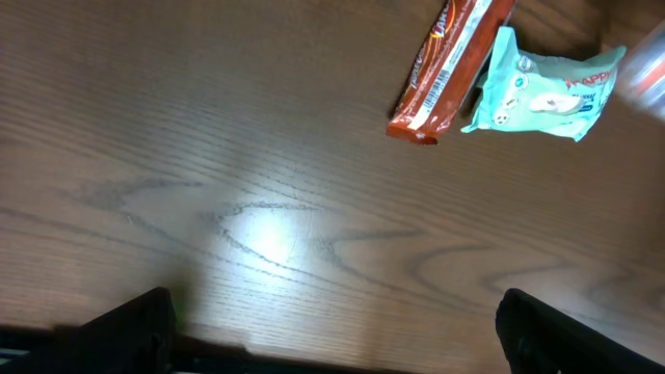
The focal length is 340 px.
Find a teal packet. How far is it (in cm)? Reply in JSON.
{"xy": [541, 92], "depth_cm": 25.9}
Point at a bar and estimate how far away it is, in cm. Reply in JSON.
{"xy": [448, 68], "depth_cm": 26.3}
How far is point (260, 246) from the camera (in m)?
0.334
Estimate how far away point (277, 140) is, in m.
0.295
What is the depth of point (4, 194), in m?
0.287
